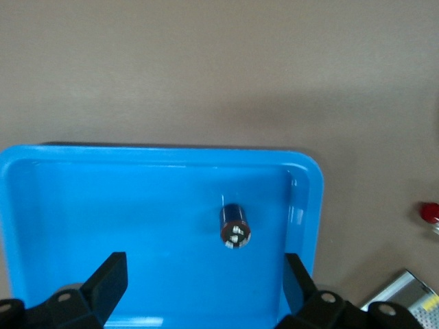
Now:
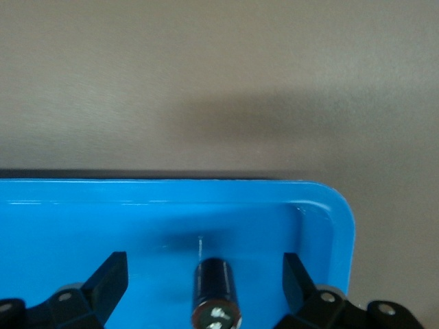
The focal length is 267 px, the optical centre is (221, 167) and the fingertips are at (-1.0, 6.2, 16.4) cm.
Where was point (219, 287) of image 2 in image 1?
[236, 217]
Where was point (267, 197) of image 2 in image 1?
[266, 161]
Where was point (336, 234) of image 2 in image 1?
[311, 185]
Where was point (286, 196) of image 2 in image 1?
[278, 160]
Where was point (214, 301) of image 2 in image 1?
[234, 223]
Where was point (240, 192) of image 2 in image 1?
[248, 158]
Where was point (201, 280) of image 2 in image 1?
[225, 215]
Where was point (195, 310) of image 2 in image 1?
[222, 228]
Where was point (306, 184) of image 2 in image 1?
[292, 153]
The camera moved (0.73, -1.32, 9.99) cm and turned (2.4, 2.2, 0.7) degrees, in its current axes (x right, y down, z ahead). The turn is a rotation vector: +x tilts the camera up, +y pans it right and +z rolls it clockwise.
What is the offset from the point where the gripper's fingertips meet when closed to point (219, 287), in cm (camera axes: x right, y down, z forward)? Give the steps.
In image 1: (236, 217)
Lens distortion: small
Without the rotation = (236, 217) rotated by (-2.4, -2.2, -0.7) degrees = (227, 228)
Parallax in y = 228 - 287 = -59 px
Pixels from centre = 228 - 167 = 61 px
Depth = (focal length · move down - pixels from centre · move ahead) / parallax = (267 · (-1.32) - 61 · 9.99) / (-59) = (-352.44 - 609.39) / (-59) = -961.83 / (-59) = 16.3 cm
Right of the camera = (x - centre x) · depth / focal length = (219 - 221) · 16.3 / 267 = -0.1 cm
Down from the camera = (y - centre y) · depth / focal length = (287 - 167) · 16.3 / 267 = 7.3 cm
From the fingertips = (right, down, depth) - fingertips = (-0.1, 7.3, 16.3) - (-1.0, 6.2, 16.4) = (0.9, 1.1, -0.1) cm
Between the fingers? maybe
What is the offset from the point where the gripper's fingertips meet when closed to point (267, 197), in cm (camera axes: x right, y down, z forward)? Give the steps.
In image 1: (266, 161)
Lens distortion: small
Without the rotation = (266, 161) rotated by (-2.4, -2.2, -0.7) degrees = (256, 172)
Parallax in y = 172 - 197 = -25 px
Pixels from centre = 172 - 167 = 5 px
Depth = (focal length · move down - pixels from centre · move ahead) / parallax = (267 · (-1.32) - 5 · 9.99) / (-25) = (-352.44 - 49.95) / (-25) = -402.39 / (-25) = 16.1 cm
Right of the camera = (x - centre x) · depth / focal length = (267 - 221) · 16.1 / 267 = 2.8 cm
Down from the camera = (y - centre y) · depth / focal length = (197 - 167) · 16.1 / 267 = 1.8 cm
From the fingertips = (right, down, depth) - fingertips = (2.8, 1.8, 16.1) - (-1.0, 6.2, 16.4) = (3.8, -4.4, -0.3) cm
Between the fingers? no
